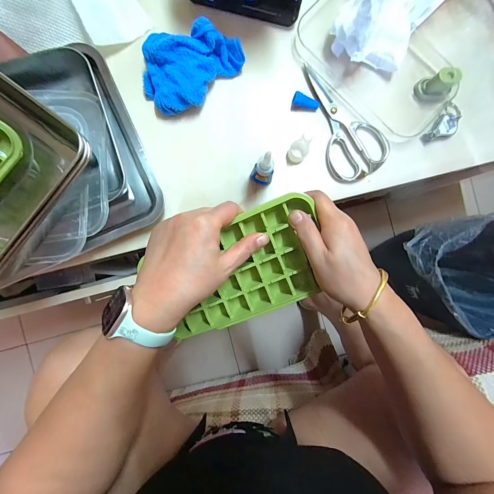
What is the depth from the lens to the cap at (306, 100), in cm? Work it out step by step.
Edges: (291, 105), (319, 105)
Actual span across the line of sight ≈ 4.2 cm
Span in pixels = 319 - 291 = 28 px
Focal length ≈ 250 px
Distance = focal length × actual span / span in pixels = 250 × 4.2 / 28 = 37.5 cm
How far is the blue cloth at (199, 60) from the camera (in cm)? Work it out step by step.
Edges: (143, 82), (242, 47)
Actual span across the line of sight ≈ 14.7 cm
Span in pixels = √((242 - 143)² + (82 - 47)²) = 105 px
Distance = focal length × actual span / span in pixels = 250 × 14.7 / 105 = 35.0 cm
